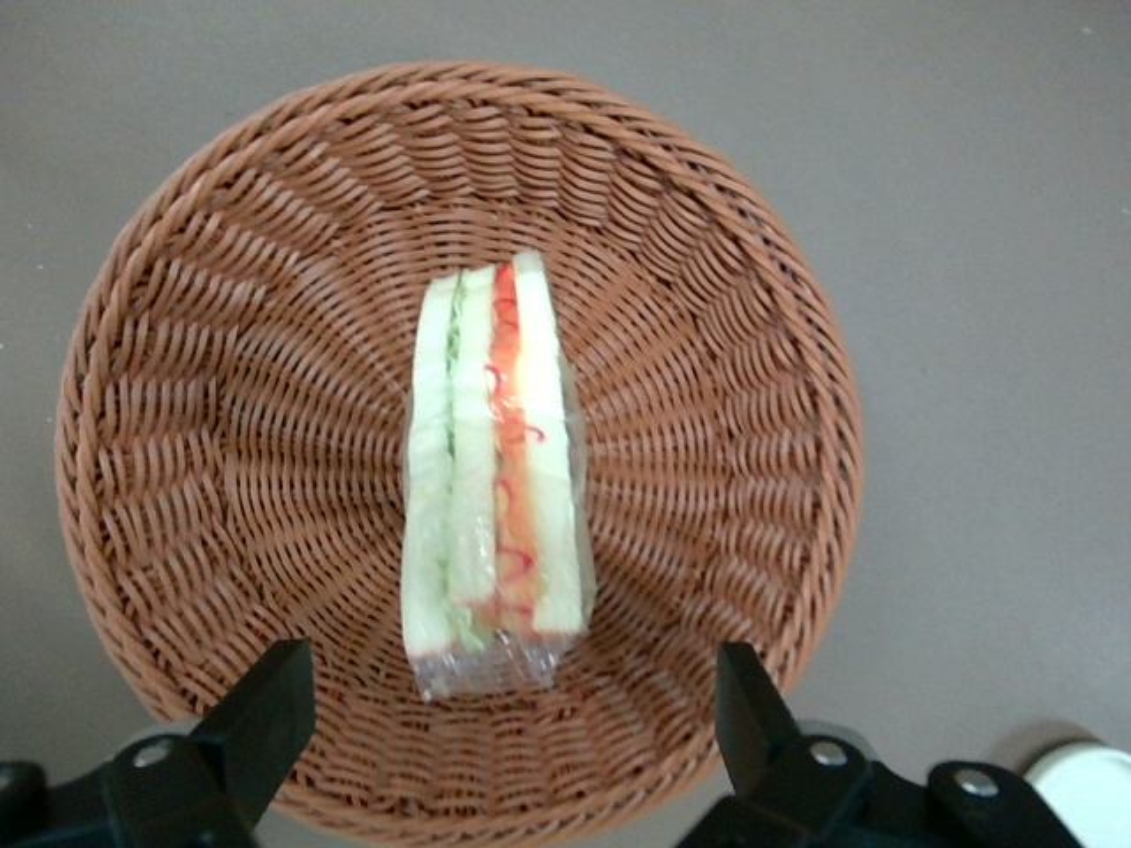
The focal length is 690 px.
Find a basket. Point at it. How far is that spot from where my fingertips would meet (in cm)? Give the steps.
Where the fingertips would meet: pixel (519, 652), depth ≈ 16.3 cm
Basket: pixel (212, 354), depth ≈ 27.7 cm
Ahead = object depth − fingertip depth = 27.7 − 16.3 = 11.4 cm
Right of the fingertips ≈ -13.3 cm
Down from the fingertips ≈ -8.5 cm
Total distance = √(ahead² + right² + down²) = √(11.4² + (-13.3)² + (-8.5)²) = 19.5 cm
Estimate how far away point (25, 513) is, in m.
0.301
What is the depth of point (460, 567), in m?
0.181
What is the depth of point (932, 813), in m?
0.095
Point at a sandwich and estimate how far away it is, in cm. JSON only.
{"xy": [492, 477], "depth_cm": 19.7}
